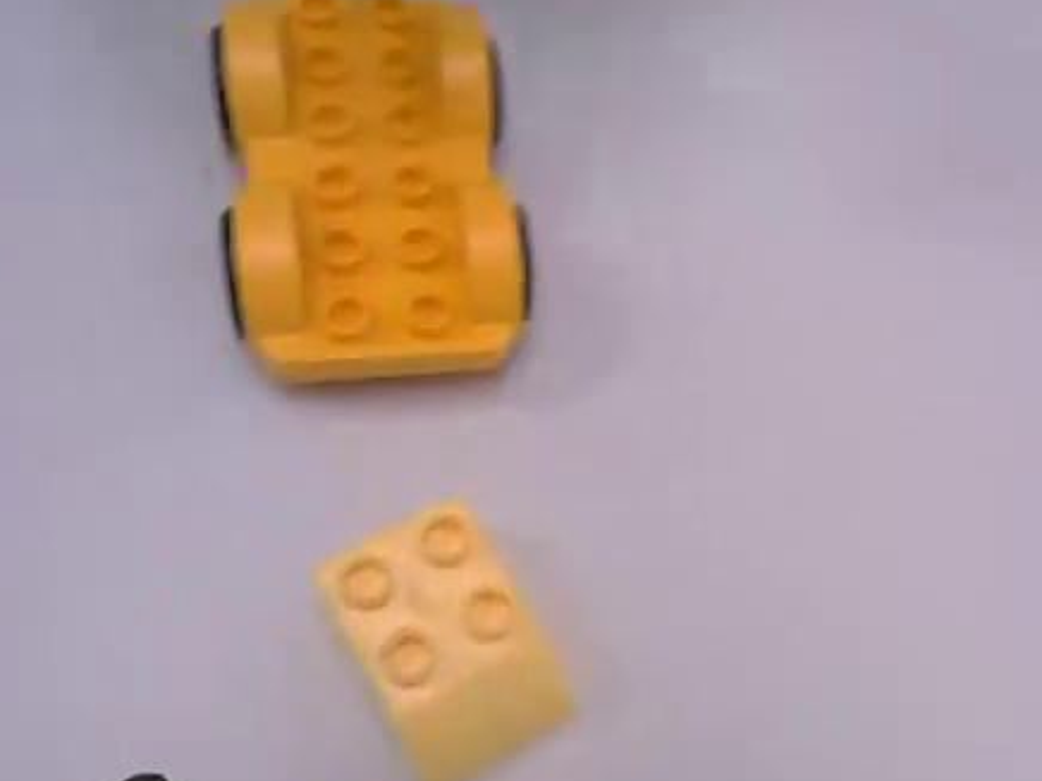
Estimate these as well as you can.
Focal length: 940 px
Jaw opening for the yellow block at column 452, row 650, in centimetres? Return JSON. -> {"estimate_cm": 3.0}
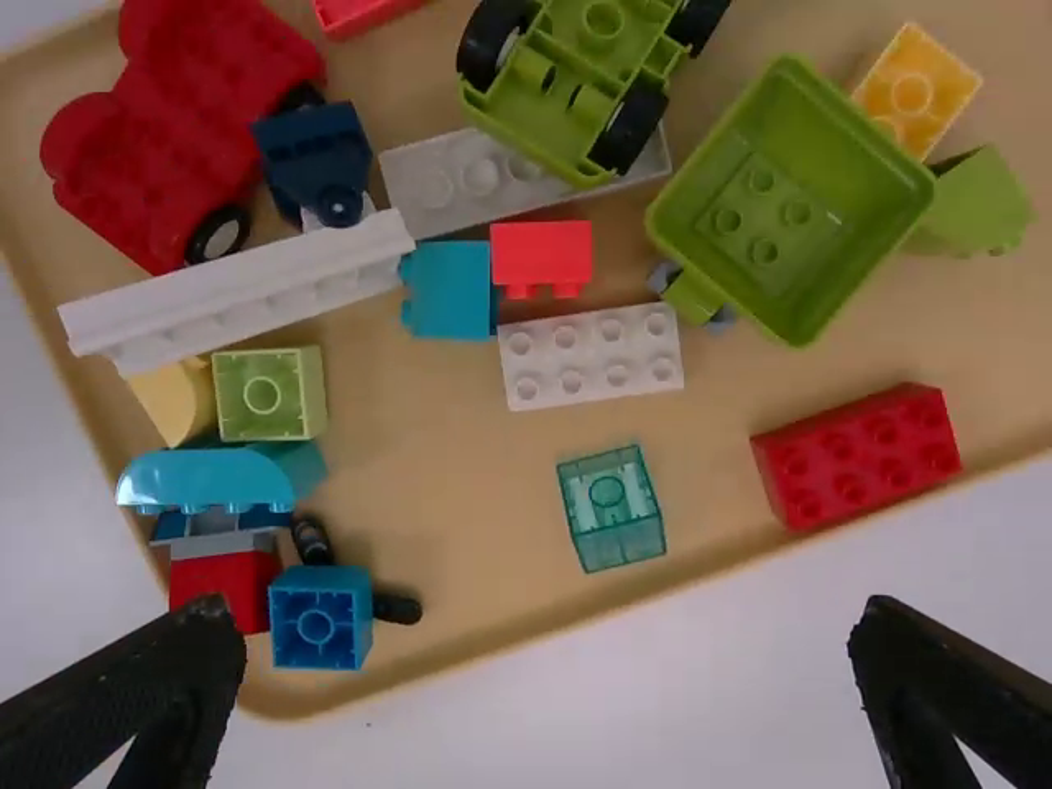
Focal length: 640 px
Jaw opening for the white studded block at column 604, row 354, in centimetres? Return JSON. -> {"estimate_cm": 3.1}
